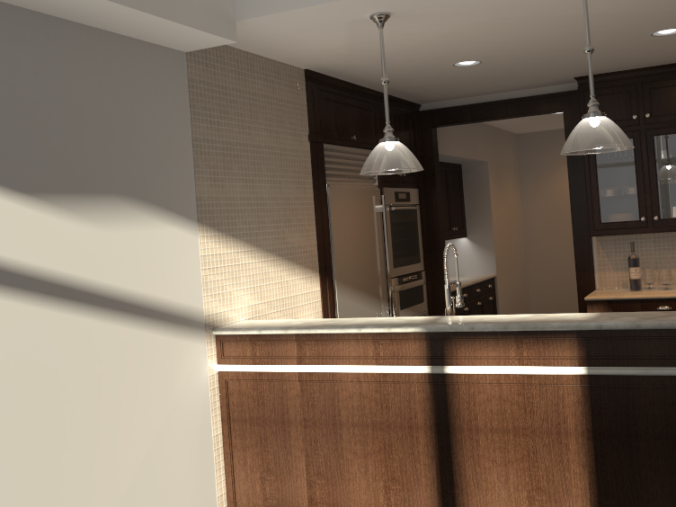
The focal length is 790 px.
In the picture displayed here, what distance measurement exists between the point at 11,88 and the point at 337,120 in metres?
2.81

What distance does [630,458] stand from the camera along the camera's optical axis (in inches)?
127

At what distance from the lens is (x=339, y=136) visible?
5.49m

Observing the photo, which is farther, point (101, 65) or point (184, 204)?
point (184, 204)

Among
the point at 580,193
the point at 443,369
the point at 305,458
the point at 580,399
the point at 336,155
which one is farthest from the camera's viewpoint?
the point at 580,193

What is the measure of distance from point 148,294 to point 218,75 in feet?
4.22

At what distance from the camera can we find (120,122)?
3.51m

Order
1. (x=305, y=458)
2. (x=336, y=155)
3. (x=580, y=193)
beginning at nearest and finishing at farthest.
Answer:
1. (x=305, y=458)
2. (x=336, y=155)
3. (x=580, y=193)

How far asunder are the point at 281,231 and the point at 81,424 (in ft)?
5.97

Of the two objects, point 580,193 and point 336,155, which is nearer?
point 336,155

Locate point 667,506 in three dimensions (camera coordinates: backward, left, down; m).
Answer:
(-3.18, -1.31, 1.01)

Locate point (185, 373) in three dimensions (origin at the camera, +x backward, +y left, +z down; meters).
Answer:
(-3.85, 0.72, 0.57)

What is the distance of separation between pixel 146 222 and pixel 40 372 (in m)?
0.86

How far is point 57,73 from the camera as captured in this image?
126 inches

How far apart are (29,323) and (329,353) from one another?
54.1 inches

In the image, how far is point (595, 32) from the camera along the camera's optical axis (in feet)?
15.0

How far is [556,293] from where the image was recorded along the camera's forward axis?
1005 centimetres

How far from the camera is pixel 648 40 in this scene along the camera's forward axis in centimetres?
487

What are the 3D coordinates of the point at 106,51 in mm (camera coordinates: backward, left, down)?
(-3447, 1007, -879)

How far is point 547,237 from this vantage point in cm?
1006

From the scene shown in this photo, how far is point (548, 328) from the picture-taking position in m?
3.31

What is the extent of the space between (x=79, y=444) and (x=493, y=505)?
1.76 m

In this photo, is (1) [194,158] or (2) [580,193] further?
(2) [580,193]
